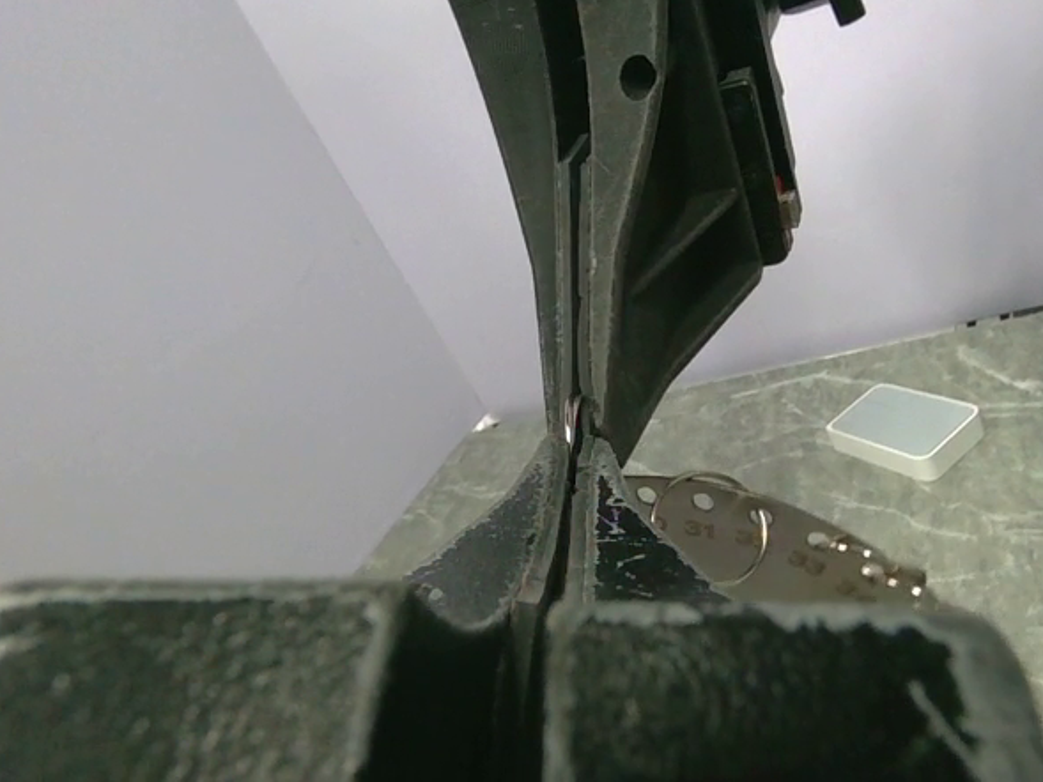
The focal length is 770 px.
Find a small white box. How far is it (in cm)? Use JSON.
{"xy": [909, 429], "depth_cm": 59.1}
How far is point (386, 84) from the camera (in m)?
0.85
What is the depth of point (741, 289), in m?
0.20
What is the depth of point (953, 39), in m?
0.64
